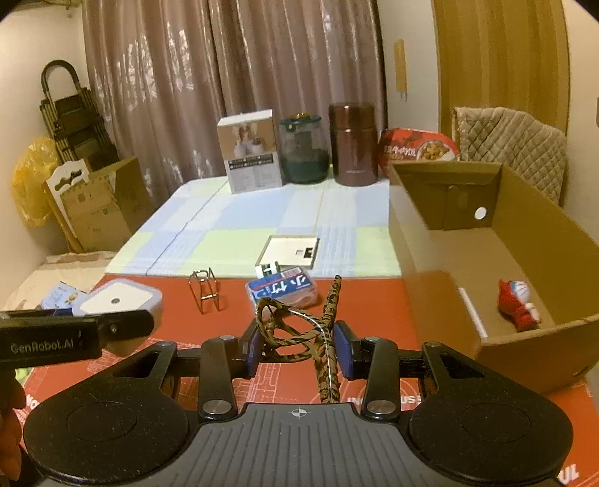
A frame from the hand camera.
- I'm about to grab the green jar. How wide is it in centimeters?
- 11.3 centimetres
- Which of the blue card box located at (283, 290) and the brown flask is at the greater distance from the camera?
- the brown flask
- Pick the nearer of the checkered cloth and the open cardboard box located at (449, 299).
- the open cardboard box
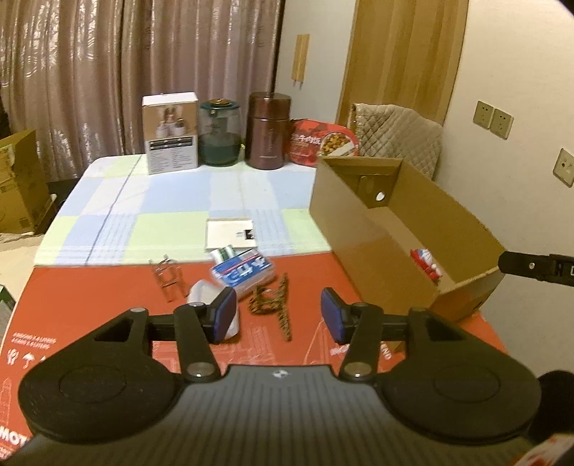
- I'm about to grab the blue-and-white packet. How wide is it in centimeters?
- 5.5 centimetres
- Pick the nearer of the blue-and-white packet and the table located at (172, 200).
- the blue-and-white packet
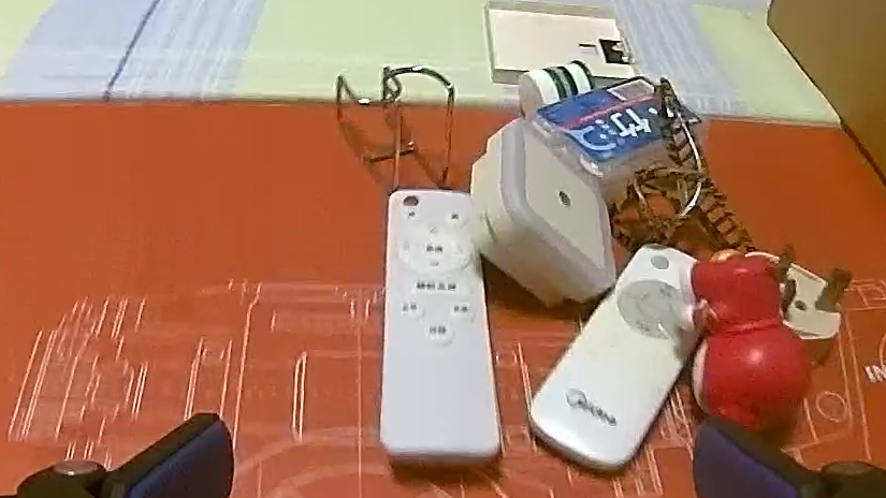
- I'm about to grab the long white remote located at (436, 328). How wide is it in centimeters?
- 3.8 centimetres
- Pick the nearer of the shorter white remote located at (611, 371) and the white booklet.
- the shorter white remote
